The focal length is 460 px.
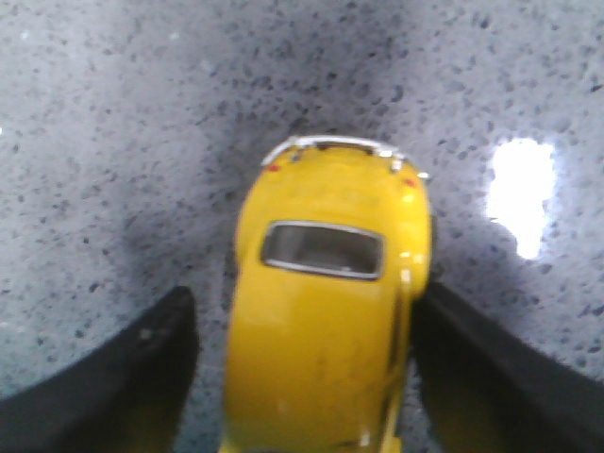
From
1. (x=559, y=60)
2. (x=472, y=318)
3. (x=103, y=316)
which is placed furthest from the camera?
(x=103, y=316)

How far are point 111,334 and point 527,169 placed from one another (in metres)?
0.12

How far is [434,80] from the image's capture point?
113 millimetres

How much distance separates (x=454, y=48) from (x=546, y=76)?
0.02m

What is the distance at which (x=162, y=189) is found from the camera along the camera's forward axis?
0.13 metres

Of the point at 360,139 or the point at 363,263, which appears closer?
the point at 363,263

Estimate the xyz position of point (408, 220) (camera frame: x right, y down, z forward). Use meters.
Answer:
(0.022, 0.003, 0.098)

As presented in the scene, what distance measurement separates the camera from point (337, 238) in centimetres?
9.5

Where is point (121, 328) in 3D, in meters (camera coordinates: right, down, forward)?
(-0.054, 0.036, 0.140)

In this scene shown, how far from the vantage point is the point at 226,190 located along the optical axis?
12.7 centimetres

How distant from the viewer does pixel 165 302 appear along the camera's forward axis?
0.315ft

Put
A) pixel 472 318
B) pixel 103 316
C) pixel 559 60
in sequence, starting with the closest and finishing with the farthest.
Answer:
pixel 472 318 < pixel 559 60 < pixel 103 316

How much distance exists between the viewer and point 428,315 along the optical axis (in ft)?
0.31

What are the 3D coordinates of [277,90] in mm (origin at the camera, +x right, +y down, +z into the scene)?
(-6, -31, 121)

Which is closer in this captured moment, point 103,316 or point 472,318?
point 472,318

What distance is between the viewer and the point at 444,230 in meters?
0.12

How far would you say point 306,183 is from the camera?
103mm

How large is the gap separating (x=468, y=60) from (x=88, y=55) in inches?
3.97

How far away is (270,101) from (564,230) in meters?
0.08

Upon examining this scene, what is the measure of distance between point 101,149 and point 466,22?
4.02 inches

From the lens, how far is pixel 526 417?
0.06 metres
